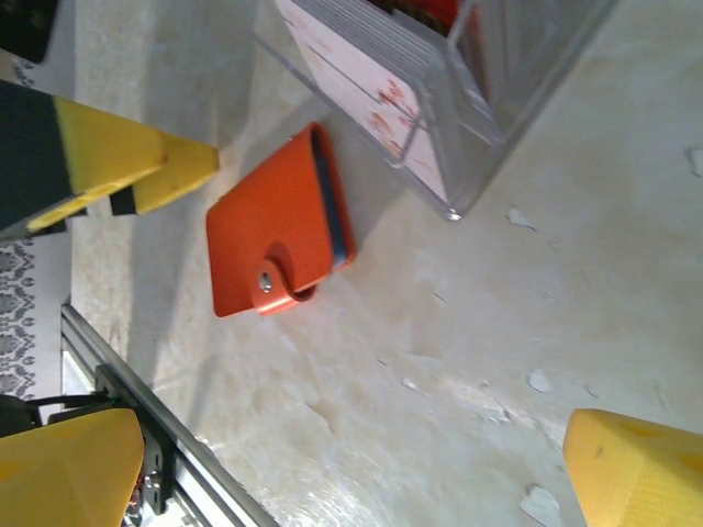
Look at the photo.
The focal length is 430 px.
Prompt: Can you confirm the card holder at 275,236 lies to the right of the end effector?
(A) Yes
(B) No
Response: (B) No

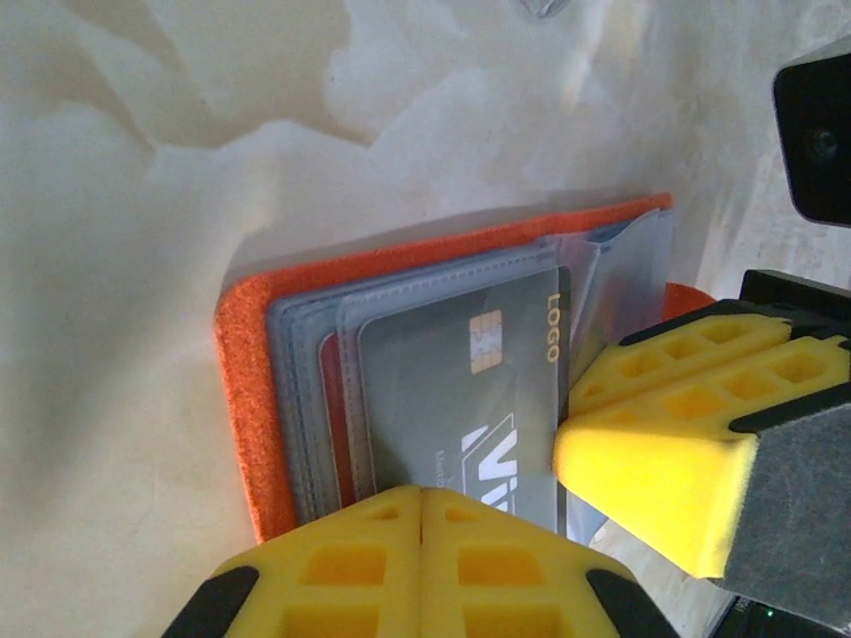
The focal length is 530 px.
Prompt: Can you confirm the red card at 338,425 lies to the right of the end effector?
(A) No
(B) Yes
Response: (A) No

